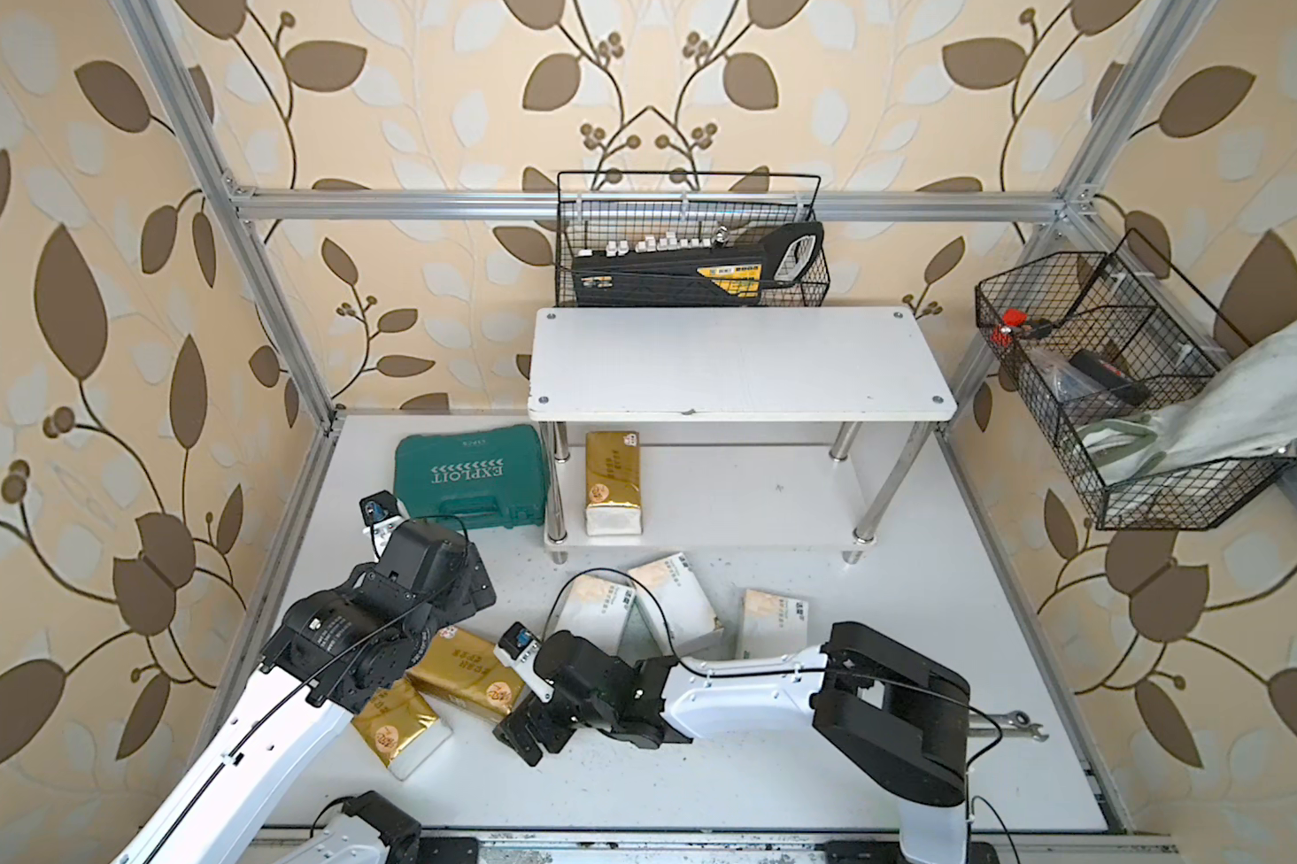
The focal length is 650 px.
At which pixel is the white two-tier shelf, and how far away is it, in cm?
(754, 429), 123.3 cm
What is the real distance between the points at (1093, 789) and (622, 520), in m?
0.688
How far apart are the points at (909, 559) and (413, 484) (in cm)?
80.4
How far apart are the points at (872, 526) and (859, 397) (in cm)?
26.8
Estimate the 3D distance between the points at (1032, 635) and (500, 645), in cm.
81.5
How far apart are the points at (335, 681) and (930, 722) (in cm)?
43.3
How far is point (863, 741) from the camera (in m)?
0.468
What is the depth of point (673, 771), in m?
0.835
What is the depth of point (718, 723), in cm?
59.1
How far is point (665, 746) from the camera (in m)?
0.650
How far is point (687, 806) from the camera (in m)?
0.805
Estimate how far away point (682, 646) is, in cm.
90.1
